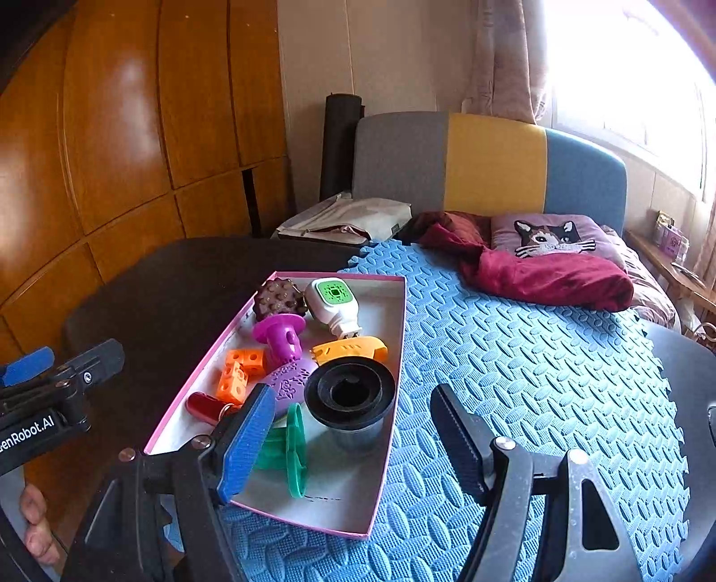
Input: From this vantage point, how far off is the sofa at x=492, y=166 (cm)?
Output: 77.7
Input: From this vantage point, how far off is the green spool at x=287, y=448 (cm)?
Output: 16.5
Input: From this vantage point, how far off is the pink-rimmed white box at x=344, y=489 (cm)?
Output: 17.2
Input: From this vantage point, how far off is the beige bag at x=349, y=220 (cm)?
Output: 68.0
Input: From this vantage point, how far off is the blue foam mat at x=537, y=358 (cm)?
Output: 26.1
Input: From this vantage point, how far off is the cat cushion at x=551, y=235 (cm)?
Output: 62.2
